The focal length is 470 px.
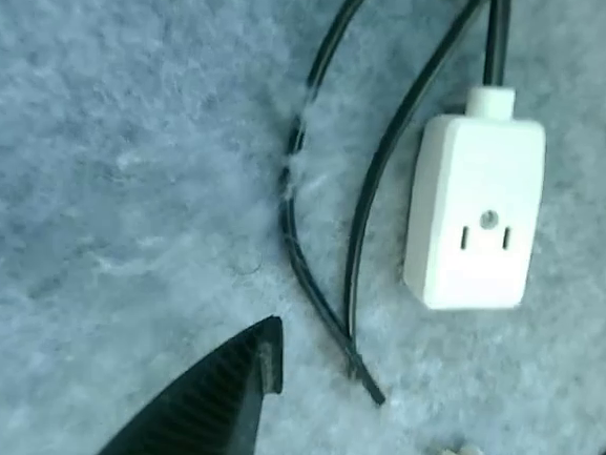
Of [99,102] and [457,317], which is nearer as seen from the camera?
[99,102]

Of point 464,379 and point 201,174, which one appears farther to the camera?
point 464,379

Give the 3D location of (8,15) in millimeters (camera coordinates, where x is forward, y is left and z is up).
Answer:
(112, 67, 49)

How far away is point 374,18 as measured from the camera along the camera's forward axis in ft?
0.394

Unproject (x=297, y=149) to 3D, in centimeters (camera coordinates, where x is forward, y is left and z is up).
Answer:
(12.6, 0.1, 2.1)

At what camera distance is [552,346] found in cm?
15.1

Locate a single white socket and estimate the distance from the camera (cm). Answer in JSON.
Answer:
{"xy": [476, 209], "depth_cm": 11.4}

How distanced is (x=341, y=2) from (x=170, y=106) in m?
0.050

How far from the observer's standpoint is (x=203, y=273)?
0.132 metres

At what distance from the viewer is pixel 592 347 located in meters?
0.153

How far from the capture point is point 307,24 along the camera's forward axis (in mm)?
119

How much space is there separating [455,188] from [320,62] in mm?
45

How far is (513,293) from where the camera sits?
0.399 ft

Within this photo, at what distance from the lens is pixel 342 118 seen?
125 millimetres

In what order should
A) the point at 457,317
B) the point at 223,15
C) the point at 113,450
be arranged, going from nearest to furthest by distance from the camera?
the point at 113,450
the point at 223,15
the point at 457,317

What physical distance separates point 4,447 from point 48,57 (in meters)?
0.109

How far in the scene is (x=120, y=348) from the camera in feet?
0.441

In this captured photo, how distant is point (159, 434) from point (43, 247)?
6.7cm
